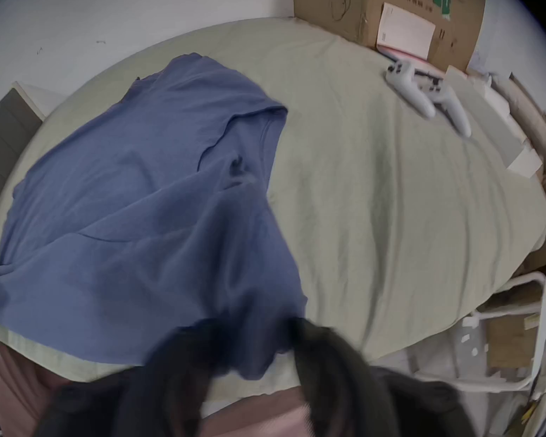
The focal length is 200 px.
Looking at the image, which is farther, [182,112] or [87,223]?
[182,112]

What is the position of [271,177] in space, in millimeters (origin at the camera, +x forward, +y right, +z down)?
(169, -1, -35)

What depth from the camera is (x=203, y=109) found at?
221 millimetres

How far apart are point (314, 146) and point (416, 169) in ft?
0.372

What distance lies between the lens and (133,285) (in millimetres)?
167

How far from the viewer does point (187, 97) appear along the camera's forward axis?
0.240 m

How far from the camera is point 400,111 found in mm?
227

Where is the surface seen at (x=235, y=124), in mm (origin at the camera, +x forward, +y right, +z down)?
(199, -38, -101)

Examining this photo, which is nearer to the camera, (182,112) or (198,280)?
(198,280)

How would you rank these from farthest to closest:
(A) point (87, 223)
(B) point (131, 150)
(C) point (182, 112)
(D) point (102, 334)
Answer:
(C) point (182, 112) → (B) point (131, 150) → (A) point (87, 223) → (D) point (102, 334)

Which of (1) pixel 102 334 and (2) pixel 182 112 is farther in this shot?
(2) pixel 182 112

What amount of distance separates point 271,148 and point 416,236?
152 millimetres

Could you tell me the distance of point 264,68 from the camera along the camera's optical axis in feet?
0.910

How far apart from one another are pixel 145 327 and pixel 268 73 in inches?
14.94

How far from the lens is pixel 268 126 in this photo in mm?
197

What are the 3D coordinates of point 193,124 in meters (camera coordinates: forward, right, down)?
(0.207, -0.090, -0.112)

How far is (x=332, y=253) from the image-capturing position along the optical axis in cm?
13.9

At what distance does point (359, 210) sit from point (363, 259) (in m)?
0.040

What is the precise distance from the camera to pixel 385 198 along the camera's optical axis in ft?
0.523

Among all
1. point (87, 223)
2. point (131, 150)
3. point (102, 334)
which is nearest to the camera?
point (102, 334)

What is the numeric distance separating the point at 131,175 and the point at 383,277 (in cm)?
25.7

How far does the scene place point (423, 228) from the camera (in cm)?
14.7

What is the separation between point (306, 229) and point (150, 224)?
0.540 ft
